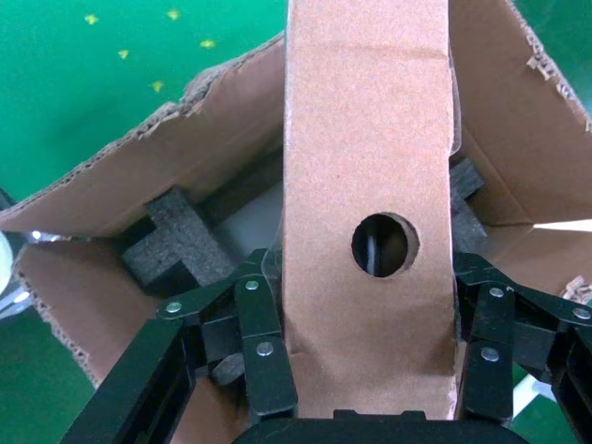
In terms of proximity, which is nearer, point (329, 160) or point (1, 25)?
point (329, 160)

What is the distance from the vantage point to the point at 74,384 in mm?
1051

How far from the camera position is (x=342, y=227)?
0.116m

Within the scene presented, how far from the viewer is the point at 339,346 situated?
114 millimetres

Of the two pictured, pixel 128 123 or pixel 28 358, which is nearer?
pixel 128 123

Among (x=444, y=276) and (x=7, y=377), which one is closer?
(x=444, y=276)

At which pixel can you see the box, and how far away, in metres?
(366, 137), 0.118 metres

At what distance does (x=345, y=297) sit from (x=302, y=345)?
1.8 centimetres

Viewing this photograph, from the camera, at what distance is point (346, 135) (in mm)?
118

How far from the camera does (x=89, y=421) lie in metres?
0.077

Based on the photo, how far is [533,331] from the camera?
10.5cm

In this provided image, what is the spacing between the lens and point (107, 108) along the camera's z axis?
48.2 centimetres

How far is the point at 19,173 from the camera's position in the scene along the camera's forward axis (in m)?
0.478

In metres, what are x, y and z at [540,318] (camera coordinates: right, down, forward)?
(0.067, 0.027, 0.105)

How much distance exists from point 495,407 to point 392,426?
0.023 meters

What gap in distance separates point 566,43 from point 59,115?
1.514 metres

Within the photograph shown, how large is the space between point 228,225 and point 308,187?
1.229 ft

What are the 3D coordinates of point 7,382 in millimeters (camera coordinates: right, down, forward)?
(-688, 387, 1042)
